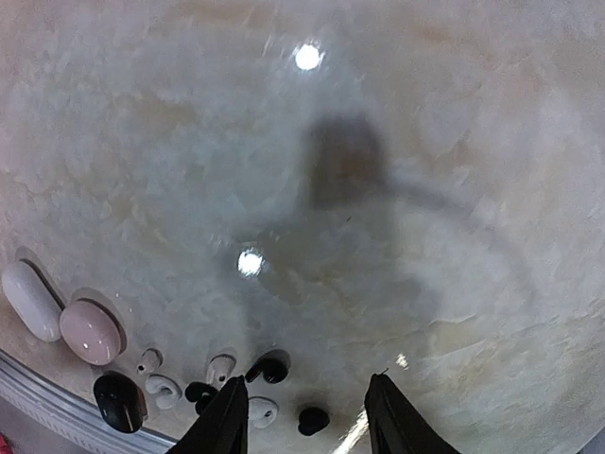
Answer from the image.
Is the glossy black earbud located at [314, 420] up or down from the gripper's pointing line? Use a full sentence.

For pointing at the glossy black earbud located at [314, 420], the required vertical shift in the gripper's frame is down.

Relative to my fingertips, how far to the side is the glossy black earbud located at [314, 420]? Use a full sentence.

The left/right gap between the gripper fingers and the glossy black earbud located at [314, 420] measures 0.006 m to the right.

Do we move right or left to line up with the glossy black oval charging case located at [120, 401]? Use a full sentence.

Measured against the claw, the glossy black oval charging case located at [120, 401] lies left.

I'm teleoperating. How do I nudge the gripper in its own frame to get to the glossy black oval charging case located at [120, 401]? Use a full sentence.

The hand-frame displacement from the fingertips to the glossy black oval charging case located at [120, 401] is 0.141 m to the left, 0.116 m down and 0.058 m forward.

